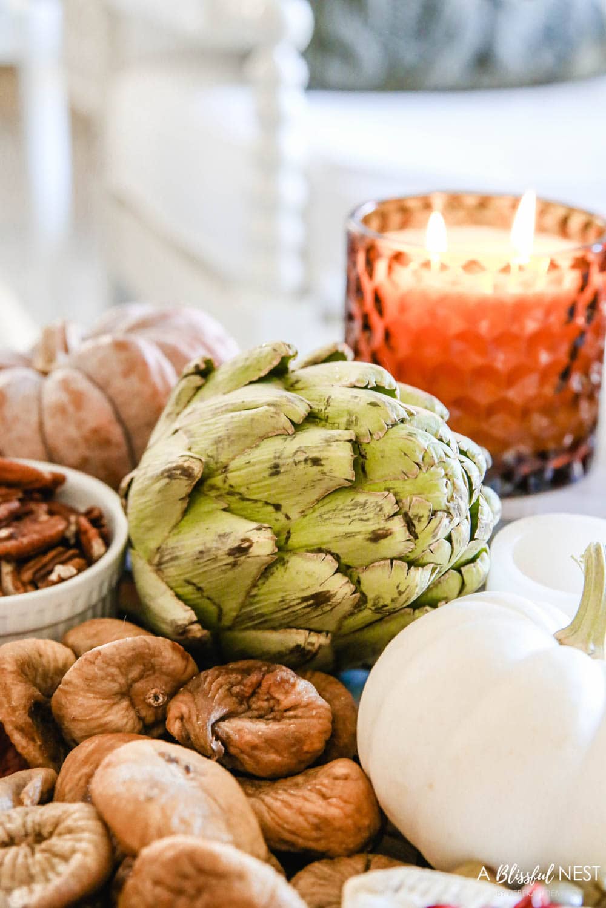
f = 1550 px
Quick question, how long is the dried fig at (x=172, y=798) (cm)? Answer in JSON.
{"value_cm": 4.0}
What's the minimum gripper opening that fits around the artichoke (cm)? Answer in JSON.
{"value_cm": 10.1}
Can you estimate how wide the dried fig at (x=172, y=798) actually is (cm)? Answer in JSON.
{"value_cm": 2.7}
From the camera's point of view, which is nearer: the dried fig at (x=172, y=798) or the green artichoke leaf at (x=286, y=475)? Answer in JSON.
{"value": "dried fig"}
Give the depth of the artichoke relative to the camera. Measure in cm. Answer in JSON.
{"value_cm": 42.3}
